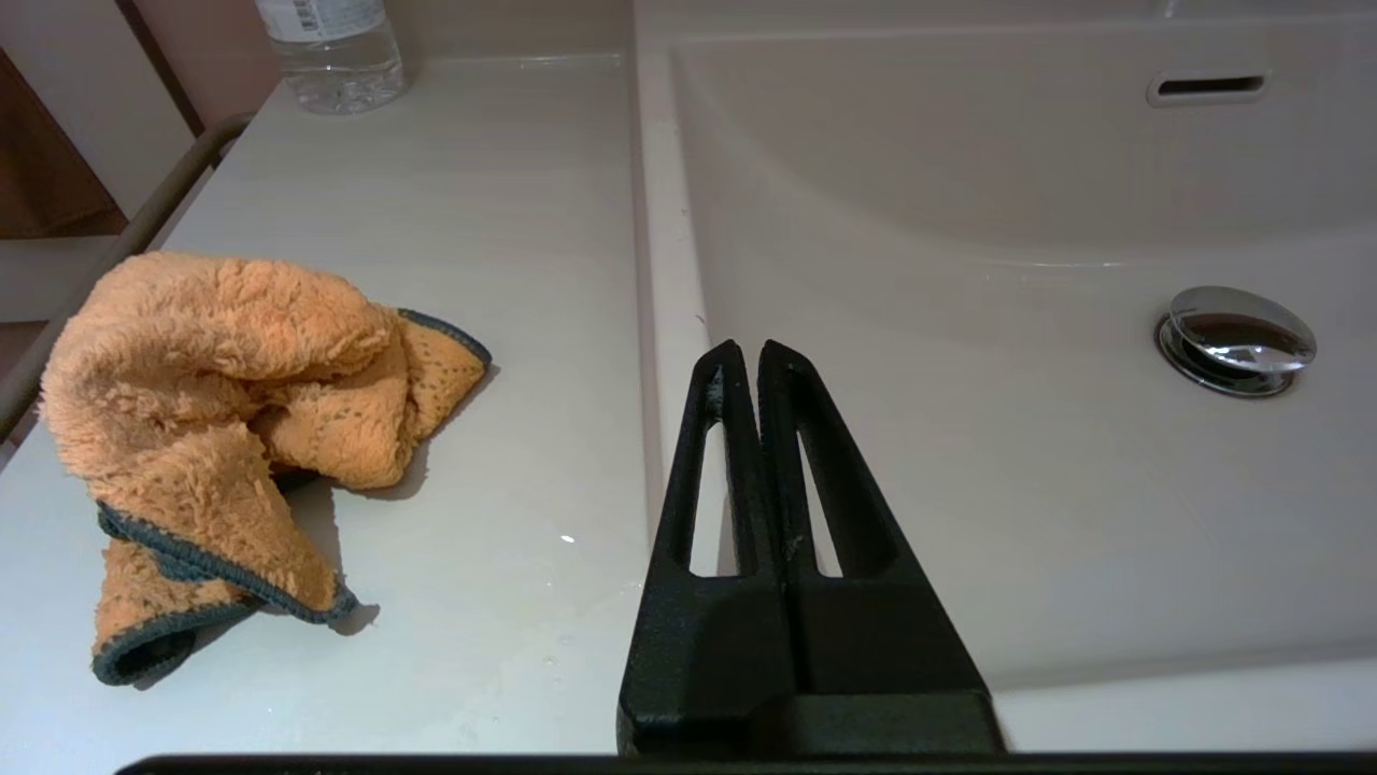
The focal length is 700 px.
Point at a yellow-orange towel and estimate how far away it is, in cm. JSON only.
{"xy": [226, 431], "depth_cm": 19.4}
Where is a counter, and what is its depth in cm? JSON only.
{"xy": [507, 268], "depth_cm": 31.7}
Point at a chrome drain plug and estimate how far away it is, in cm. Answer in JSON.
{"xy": [1236, 337], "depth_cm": 35.5}
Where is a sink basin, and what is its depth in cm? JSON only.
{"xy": [966, 215], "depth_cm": 39.3}
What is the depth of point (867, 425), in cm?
31.1
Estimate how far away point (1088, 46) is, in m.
0.354
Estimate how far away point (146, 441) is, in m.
0.175
